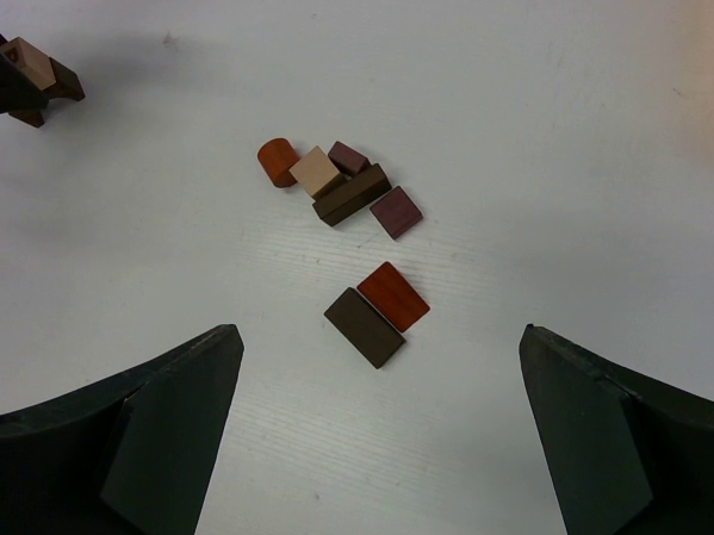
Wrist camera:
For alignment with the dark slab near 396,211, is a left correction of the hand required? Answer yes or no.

No

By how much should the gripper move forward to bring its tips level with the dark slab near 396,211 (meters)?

Around 0.186 meters forward.

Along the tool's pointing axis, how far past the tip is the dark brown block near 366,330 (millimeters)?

113 millimeters or so.

